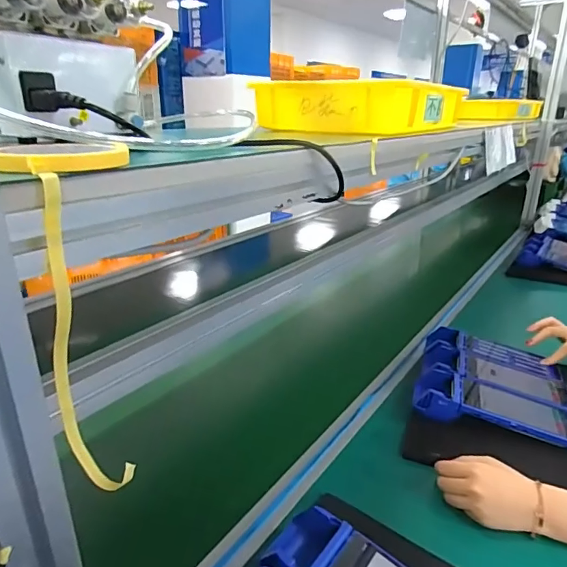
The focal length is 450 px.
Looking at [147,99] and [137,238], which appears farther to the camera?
[147,99]

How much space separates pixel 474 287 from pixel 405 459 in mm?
703

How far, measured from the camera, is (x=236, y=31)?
2.461m

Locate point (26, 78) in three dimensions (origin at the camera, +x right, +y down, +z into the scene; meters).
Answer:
(-0.209, -0.167, 0.365)

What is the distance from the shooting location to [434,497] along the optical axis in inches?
22.47

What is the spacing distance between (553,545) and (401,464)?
0.614 feet

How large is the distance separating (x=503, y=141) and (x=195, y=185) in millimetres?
1032

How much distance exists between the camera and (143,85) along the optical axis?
2.590m

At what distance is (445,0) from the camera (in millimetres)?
1541

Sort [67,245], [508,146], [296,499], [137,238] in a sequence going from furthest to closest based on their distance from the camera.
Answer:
[508,146]
[296,499]
[137,238]
[67,245]

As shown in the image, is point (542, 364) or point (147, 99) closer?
point (542, 364)

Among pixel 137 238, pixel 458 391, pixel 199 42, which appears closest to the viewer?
pixel 137 238

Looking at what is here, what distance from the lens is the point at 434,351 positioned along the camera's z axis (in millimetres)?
804

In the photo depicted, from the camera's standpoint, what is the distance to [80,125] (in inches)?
16.27

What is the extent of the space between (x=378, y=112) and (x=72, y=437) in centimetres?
58.3

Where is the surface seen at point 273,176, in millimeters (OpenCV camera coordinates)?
(-10, -110, 462)

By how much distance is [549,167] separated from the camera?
217.9 centimetres

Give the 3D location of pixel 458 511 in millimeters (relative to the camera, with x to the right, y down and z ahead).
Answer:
(215, 280, 552)

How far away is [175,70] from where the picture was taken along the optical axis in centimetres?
263.2

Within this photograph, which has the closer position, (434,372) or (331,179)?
(331,179)

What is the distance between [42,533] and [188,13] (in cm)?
271.3

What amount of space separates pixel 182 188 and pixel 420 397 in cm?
49.2

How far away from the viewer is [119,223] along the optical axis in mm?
338
